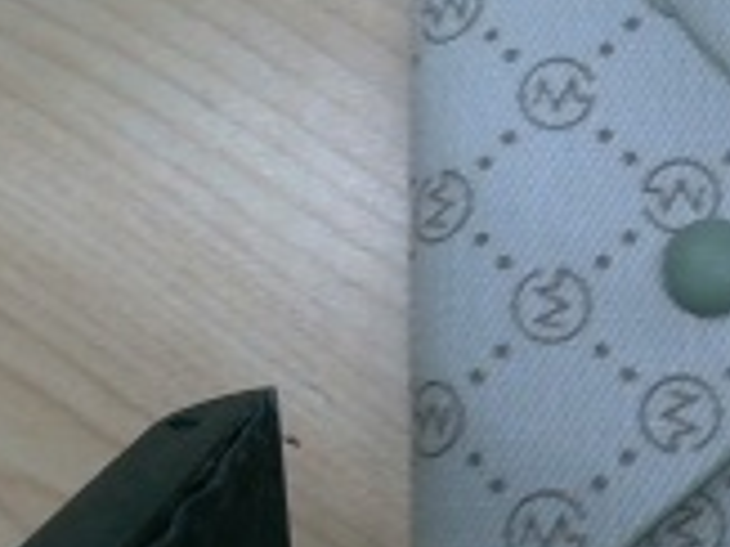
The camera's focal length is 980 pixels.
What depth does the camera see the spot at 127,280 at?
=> 0.14 metres
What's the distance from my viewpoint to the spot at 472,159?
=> 0.11 metres
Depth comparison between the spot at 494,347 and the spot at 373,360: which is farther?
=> The spot at 373,360
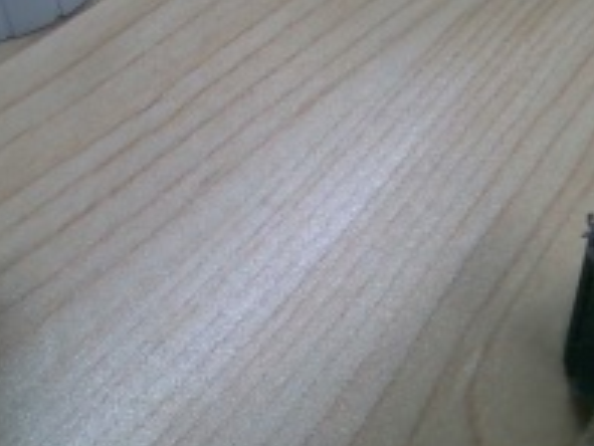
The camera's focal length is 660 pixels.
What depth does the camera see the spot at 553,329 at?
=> 0.11 metres
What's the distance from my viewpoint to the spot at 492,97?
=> 0.12 metres
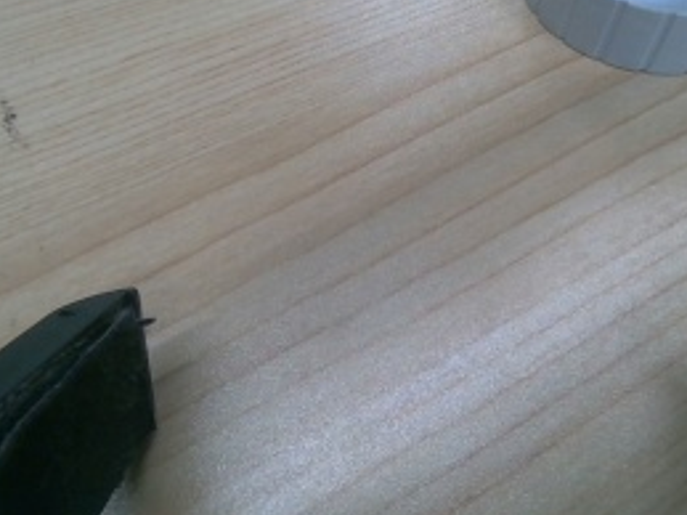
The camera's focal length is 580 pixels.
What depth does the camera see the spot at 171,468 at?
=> 0.09 metres
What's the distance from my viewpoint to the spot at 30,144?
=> 0.12 metres
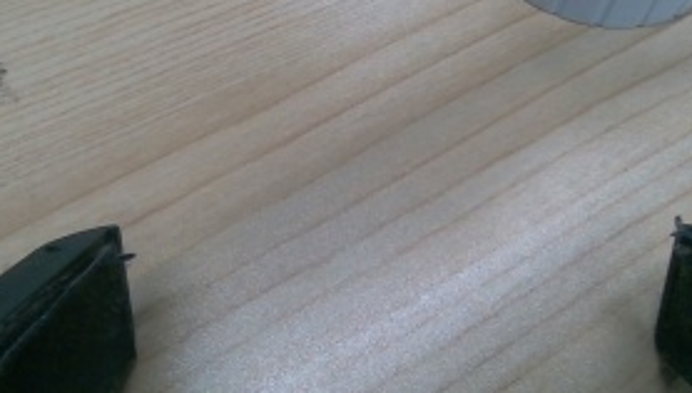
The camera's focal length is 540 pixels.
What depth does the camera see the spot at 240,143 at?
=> 0.11 metres
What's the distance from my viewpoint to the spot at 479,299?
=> 0.10 metres
